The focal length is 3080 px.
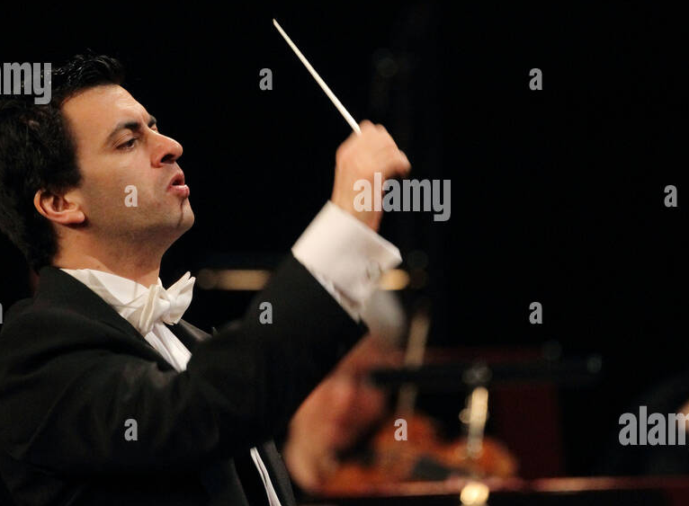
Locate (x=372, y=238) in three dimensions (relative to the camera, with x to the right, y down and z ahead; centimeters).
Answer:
(3, -2, 351)

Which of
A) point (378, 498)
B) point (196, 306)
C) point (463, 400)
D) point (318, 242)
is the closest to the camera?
point (318, 242)

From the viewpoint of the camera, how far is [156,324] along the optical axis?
4127mm

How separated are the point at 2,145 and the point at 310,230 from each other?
0.72 m

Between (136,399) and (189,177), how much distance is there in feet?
15.5

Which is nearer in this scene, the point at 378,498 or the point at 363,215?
the point at 363,215

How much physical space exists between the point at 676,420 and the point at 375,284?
6449 mm

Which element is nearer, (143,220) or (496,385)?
(143,220)

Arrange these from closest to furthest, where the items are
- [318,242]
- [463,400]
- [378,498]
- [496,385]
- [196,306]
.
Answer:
[318,242], [378,498], [496,385], [196,306], [463,400]

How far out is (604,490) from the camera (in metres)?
6.67

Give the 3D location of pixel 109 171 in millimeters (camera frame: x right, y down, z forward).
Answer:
(-303, -106, 3982)

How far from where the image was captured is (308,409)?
9.81 m

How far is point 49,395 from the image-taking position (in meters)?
3.63

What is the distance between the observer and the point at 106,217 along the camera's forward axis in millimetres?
3971

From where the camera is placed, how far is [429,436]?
35.3 ft

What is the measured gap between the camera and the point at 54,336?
370 centimetres

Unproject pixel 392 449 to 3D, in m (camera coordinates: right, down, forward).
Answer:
(0.16, 0.65, 10.20)

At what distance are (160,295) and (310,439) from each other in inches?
226

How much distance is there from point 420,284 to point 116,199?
21.3ft

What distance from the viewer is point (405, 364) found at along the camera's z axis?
31.1ft

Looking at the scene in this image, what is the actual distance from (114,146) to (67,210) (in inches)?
4.1

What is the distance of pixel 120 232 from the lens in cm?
396

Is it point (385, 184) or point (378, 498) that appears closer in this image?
point (385, 184)
